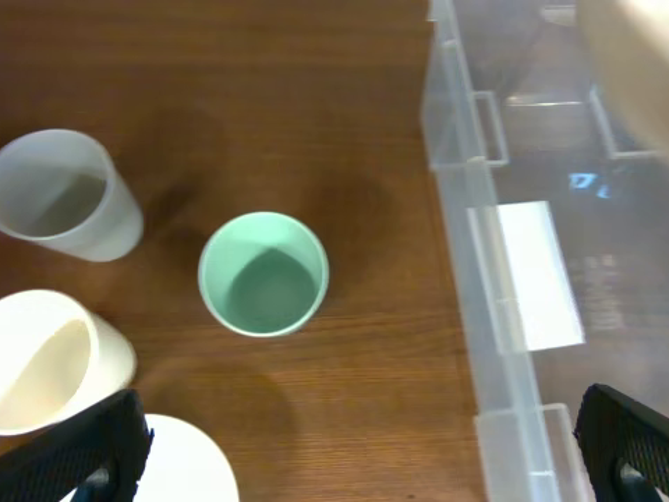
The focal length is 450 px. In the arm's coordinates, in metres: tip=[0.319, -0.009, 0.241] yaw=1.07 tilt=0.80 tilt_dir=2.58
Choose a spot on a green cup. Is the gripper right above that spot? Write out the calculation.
Green cup: at (262, 260)
Going straight down, the gripper lands at: (341, 412)
Error right in the picture ≈ -0.064 m
Error up in the picture ≈ 0.108 m
Picture right, in the arm's axes = (cos(yaw), sin(yaw)) = (cos(1.07), sin(1.07)) = (0.480, 0.877)
Picture up, in the arm's axes = (-sin(yaw), cos(yaw)) = (-0.877, 0.480)
Move = error right × picture right + error up × picture up = -0.064 × (0.480, 0.877) + 0.108 × (-0.877, 0.480) = (-0.125, -0.004) m
Target = tip + move = (0.319, -0.009) + (-0.125, -0.004) = (0.194, -0.013) m
Distance to move = √((-0.125)² + (-0.004)²) = 0.125 m
Lined up (within 0.02 m)? 0.125 ≥ 0.02, so no
